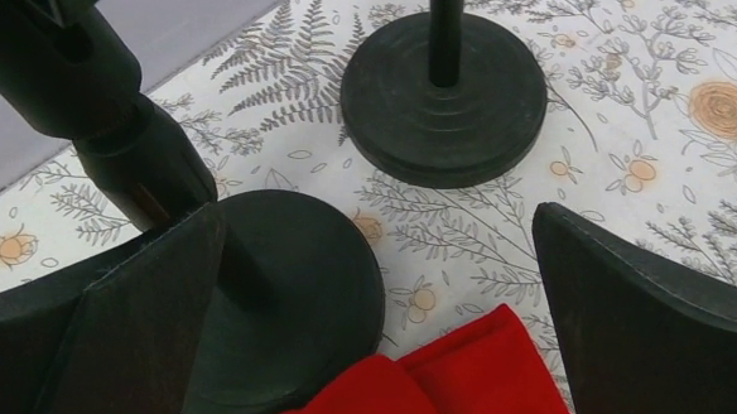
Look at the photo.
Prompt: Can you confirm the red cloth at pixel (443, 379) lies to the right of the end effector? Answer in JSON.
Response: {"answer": true}

